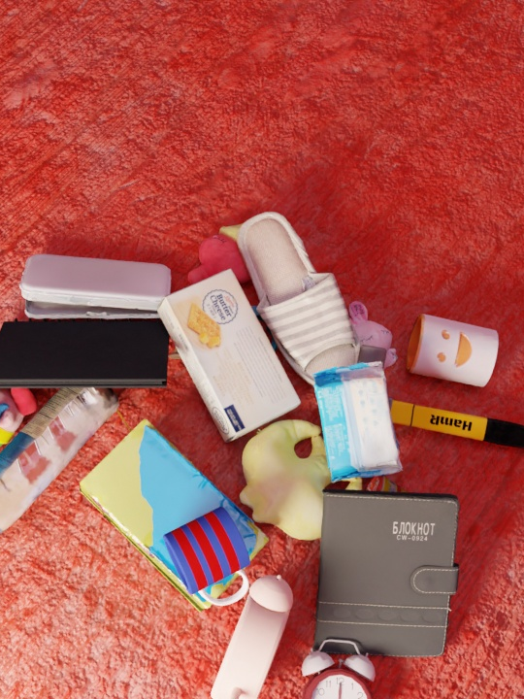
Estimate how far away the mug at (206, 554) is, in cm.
102.9
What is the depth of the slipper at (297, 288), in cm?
121.9
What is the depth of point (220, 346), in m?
1.158
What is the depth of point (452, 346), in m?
1.174
